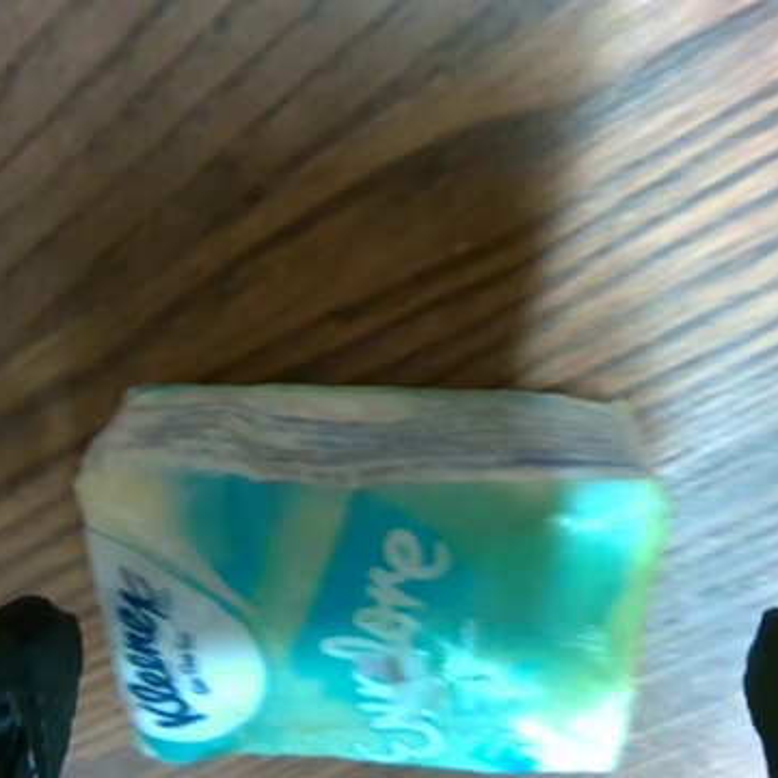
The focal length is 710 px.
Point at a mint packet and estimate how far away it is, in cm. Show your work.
Position in the image: (372, 550)
Opposite edges: (93, 569), (648, 585)
Size in pixels = √((648 - 93)² + (585 - 569)²) = 555 px
True size ≈ 7.0 cm
Depth = focal length · true size / size in pixels = 710 · 7.0 / 555 = 9.0 cm
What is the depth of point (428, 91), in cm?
9.1
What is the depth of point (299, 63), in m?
0.089
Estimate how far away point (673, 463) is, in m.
0.114
